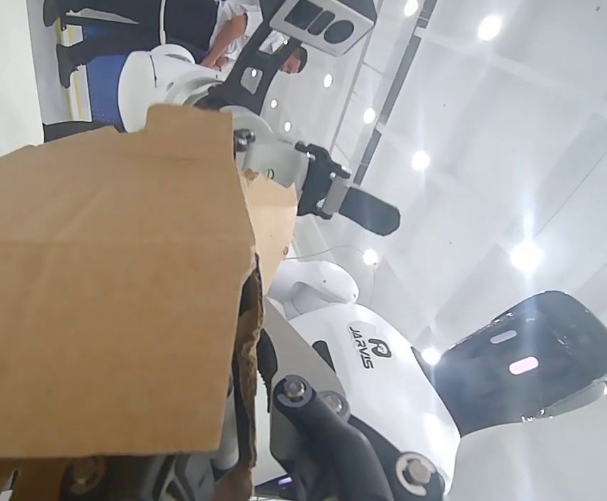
<question>Tell me the distance between the camera and the spot at 190,381.
A) 0.06m
B) 0.04m
C) 0.09m</question>
<answer>A) 0.06m</answer>
<question>Tell me the distance between the camera and the spot at 348,113.
A) 6.01m
B) 10.39m
C) 17.98m</question>
<answer>A) 6.01m</answer>
<question>Tell me the distance between the camera and the spot at 587,485.
A) 1.59m
B) 5.72m
C) 3.01m</question>
<answer>C) 3.01m</answer>
<question>Tell me the distance between the camera and the spot at 414,465.
A) 0.04m
B) 0.12m
C) 0.07m
D) 0.19m</question>
<answer>C) 0.07m</answer>
<question>Tell me the distance between the camera and the spot at 586,187.
A) 1.26m
B) 2.15m
C) 3.68m</question>
<answer>C) 3.68m</answer>
